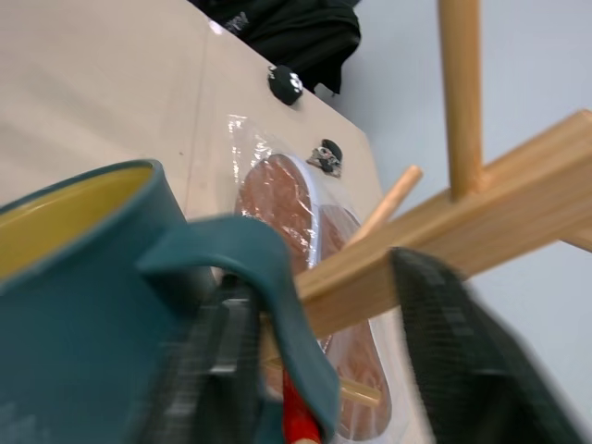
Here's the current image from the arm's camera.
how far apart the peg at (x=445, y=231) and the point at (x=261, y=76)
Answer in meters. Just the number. 0.551
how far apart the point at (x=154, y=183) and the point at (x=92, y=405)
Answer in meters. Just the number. 0.052
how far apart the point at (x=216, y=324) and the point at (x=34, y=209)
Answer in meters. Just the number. 0.082
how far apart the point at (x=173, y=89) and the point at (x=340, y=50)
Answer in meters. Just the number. 0.570
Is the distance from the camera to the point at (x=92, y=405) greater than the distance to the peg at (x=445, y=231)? Nope
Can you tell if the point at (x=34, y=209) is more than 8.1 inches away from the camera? Nope
